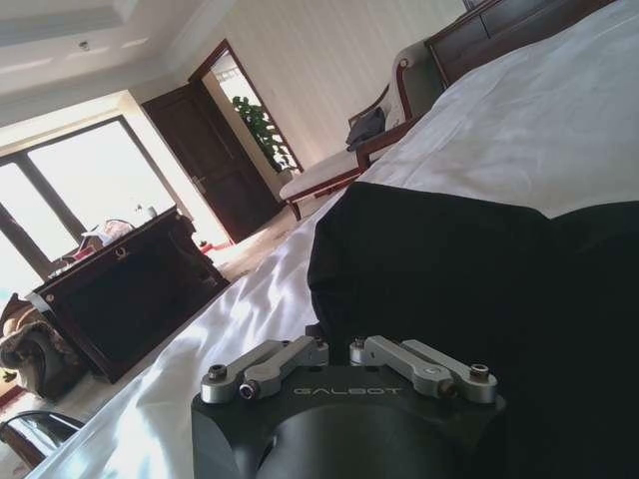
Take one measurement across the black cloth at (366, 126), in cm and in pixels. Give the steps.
Physical size ~ 40.7 cm
Opposite edges: (345, 141), (384, 115)
Apparent size = sqrt((384 - 345)**2 + (141 - 115)**2) = 47 px
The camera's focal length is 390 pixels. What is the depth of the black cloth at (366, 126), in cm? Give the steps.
Depth = focal length * physical size / apparent size = 390 * 40.7 / 47 = 337.7 cm
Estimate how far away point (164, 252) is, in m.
3.066
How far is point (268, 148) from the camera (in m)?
5.356
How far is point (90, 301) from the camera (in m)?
2.612
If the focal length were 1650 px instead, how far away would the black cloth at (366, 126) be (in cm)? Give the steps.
Depth = focal length * physical size / apparent size = 1650 * 40.7 / 47 = 1428.8 cm
